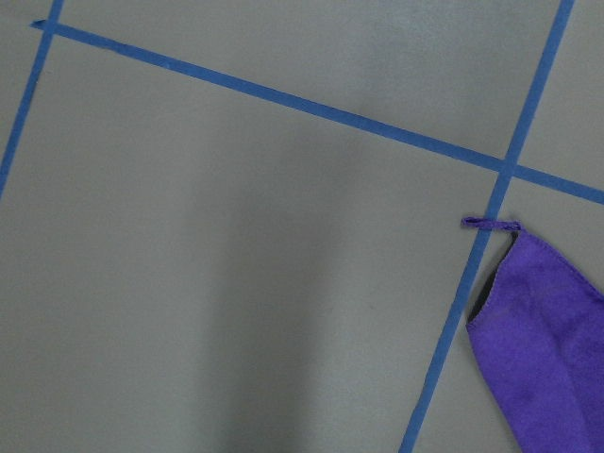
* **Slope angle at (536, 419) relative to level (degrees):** 4
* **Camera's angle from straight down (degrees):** 5
